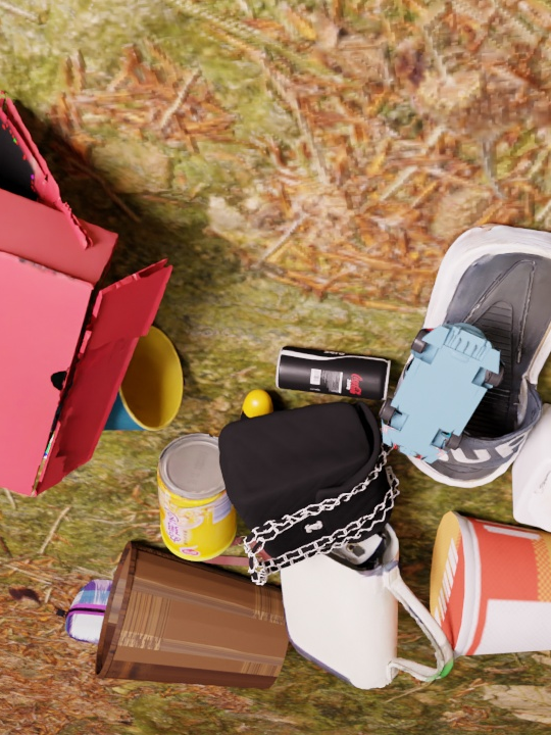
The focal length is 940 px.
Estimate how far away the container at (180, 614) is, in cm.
93.5
